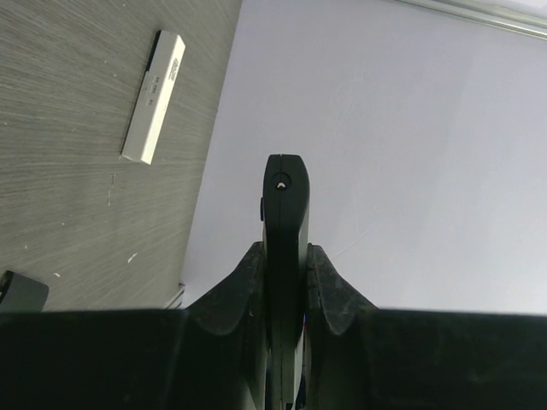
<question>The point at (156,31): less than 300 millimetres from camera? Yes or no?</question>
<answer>No.</answer>
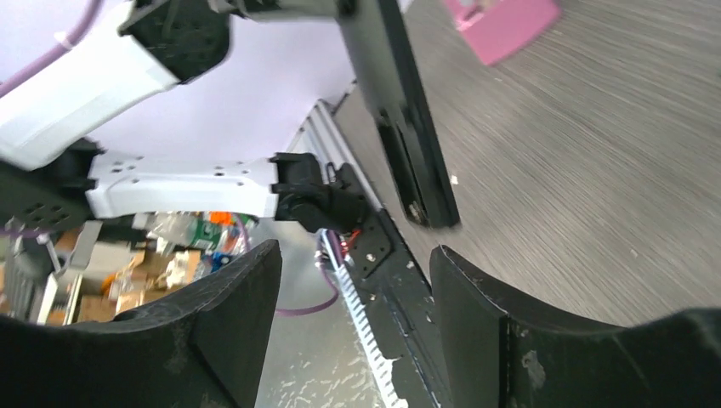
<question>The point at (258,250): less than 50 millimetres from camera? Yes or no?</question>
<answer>No.</answer>
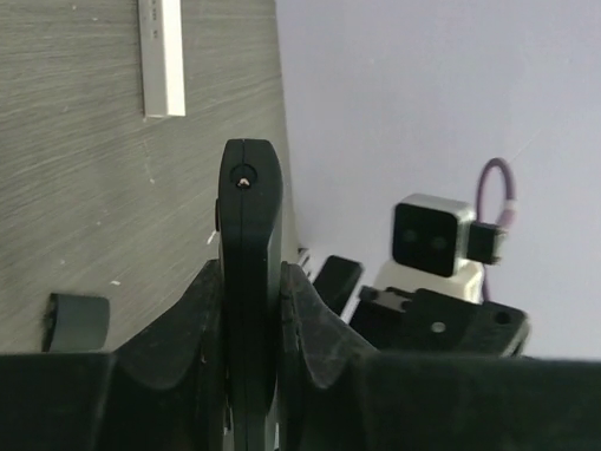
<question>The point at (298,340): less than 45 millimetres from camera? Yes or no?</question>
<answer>No.</answer>
